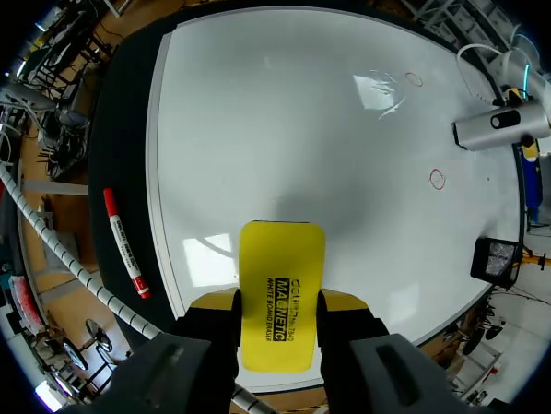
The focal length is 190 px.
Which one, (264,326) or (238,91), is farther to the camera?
(238,91)

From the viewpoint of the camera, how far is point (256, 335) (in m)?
0.104

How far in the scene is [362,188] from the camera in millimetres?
190

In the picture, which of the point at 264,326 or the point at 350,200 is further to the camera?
the point at 350,200

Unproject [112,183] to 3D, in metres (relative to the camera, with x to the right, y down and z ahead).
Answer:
(-0.211, -0.030, 0.184)

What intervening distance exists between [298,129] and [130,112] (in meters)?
0.225

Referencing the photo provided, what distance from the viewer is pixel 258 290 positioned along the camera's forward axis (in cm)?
10.7

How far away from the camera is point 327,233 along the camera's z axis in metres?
0.189

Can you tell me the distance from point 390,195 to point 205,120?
22.0cm

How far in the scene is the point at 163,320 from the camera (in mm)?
186

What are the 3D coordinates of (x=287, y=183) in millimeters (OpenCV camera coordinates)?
(11, -22, 187)

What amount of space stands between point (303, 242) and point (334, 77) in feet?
0.665

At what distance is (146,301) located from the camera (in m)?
0.186

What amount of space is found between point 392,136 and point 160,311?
0.358 m

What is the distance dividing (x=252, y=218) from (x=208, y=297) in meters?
0.101

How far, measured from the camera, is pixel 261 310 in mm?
106

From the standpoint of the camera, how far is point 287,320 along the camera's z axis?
0.105 meters

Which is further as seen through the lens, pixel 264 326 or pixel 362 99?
pixel 362 99

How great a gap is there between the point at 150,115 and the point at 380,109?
0.282 meters

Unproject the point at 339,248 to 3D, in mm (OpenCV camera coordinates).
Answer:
(66, 43, 189)

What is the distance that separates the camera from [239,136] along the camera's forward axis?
0.186m
